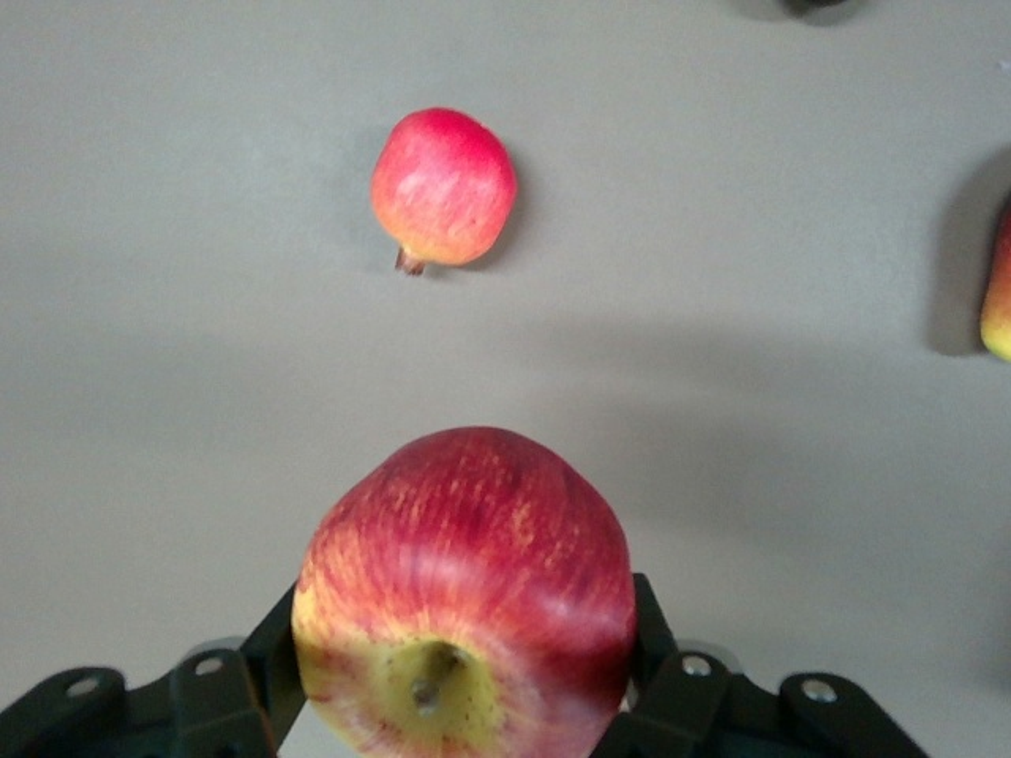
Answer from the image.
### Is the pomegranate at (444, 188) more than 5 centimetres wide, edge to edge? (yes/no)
Yes.

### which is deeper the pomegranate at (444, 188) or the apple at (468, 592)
The pomegranate.

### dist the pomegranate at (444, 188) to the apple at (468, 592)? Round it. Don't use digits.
Twenty-four centimetres.

